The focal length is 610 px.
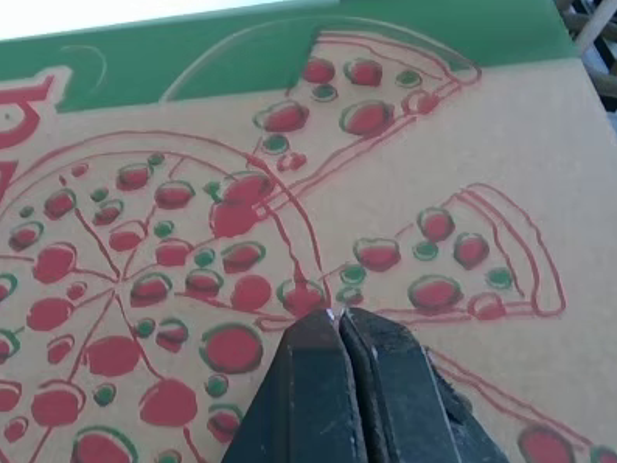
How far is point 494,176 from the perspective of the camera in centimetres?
12.8

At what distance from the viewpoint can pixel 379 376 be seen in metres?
0.072

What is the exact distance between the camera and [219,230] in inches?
5.04

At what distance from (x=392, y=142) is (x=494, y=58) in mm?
37

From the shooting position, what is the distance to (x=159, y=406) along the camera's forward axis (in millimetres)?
100

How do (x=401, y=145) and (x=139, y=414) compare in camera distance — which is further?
(x=401, y=145)

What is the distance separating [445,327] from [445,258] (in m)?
0.015

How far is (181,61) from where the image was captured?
171 millimetres

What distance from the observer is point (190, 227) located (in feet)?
0.425

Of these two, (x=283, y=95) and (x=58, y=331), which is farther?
(x=283, y=95)

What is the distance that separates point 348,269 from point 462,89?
0.187 feet

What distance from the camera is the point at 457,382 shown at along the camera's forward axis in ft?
0.319

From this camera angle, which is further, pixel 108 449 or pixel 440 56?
pixel 440 56

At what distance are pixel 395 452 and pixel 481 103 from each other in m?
0.100

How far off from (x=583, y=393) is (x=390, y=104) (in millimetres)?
79

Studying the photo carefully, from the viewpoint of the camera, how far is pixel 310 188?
133mm

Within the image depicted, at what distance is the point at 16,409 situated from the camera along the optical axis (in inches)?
4.02

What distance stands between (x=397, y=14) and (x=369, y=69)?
0.024m

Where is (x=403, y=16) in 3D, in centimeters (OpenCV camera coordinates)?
(2.5, -5.7, 17.0)

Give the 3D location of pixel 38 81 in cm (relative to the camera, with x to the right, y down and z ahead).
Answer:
(-7.6, -4.2, 17.3)

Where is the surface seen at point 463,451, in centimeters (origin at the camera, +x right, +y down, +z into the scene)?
(1.6, 2.3, 6.4)
